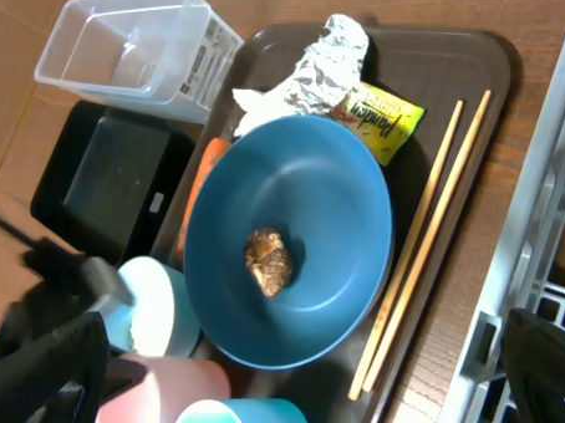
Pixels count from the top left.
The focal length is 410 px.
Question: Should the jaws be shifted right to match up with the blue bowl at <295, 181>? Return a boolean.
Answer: false

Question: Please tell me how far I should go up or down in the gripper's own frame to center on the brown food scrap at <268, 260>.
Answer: down: 12.0 cm

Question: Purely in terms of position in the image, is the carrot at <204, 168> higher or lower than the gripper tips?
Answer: higher

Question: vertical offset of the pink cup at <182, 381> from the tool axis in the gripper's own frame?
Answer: down: 18.8 cm

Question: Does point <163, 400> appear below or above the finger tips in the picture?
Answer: below

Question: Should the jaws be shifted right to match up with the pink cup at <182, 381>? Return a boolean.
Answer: false

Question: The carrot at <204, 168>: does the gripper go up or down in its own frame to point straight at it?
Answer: down

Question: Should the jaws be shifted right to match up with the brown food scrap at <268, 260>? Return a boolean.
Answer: false

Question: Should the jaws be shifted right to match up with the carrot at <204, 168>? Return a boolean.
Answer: false

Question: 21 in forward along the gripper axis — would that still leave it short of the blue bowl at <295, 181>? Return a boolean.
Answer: false

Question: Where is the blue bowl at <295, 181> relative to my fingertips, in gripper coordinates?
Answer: left: 1.3 cm, down: 7.2 cm and forward: 27.9 cm

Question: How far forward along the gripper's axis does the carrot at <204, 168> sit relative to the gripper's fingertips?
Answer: roughly 32.2 cm

